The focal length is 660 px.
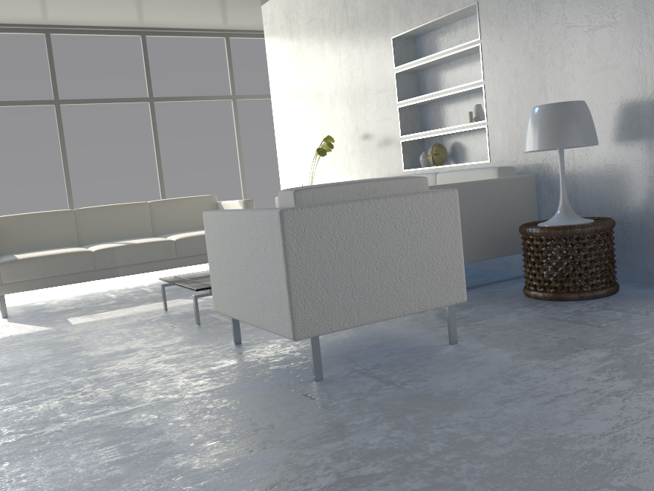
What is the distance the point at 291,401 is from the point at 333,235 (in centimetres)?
56

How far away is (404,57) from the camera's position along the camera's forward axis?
4.88 m

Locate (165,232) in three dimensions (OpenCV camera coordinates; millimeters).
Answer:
(-1314, -109, 5372)

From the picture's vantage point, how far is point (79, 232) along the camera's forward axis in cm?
506

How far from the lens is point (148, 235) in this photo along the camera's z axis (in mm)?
5309

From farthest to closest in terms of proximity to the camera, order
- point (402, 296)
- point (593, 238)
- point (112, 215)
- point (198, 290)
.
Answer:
point (112, 215) → point (198, 290) → point (593, 238) → point (402, 296)

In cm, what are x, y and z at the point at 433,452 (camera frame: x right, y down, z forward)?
(25, 50, 157)

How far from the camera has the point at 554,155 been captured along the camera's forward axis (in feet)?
12.0

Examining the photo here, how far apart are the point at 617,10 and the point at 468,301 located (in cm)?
161

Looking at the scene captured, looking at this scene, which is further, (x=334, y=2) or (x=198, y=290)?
(x=334, y=2)

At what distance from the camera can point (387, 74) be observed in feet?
16.2

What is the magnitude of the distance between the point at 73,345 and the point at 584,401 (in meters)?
2.42

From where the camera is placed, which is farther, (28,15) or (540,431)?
(28,15)

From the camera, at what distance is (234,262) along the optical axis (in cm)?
256

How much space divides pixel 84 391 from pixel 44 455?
603 mm

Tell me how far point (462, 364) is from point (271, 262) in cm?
74

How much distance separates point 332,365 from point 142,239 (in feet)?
9.45

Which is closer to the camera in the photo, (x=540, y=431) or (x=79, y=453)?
(x=540, y=431)

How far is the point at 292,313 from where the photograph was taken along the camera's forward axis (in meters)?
2.17

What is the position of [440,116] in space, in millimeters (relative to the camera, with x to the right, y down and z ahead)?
(832, -941, 4804)

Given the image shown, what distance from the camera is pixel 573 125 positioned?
3027 millimetres

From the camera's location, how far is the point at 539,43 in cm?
365

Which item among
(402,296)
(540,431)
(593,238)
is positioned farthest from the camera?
(593,238)
